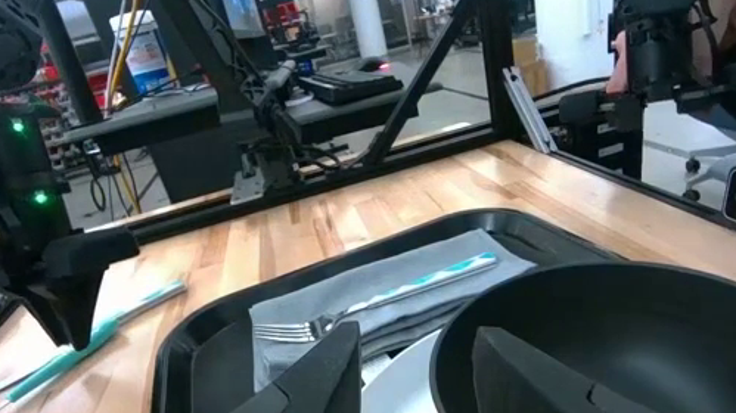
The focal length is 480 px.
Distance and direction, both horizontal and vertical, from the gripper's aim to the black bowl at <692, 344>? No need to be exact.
Right by 6in; down by 2in
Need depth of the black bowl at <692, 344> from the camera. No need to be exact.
9in
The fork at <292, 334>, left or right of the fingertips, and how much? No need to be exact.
Left by 3in
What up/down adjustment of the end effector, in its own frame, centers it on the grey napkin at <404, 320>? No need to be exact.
Down by 4in
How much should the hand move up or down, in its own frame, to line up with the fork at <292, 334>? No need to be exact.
Down by 5in
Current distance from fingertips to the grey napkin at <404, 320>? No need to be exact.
10in
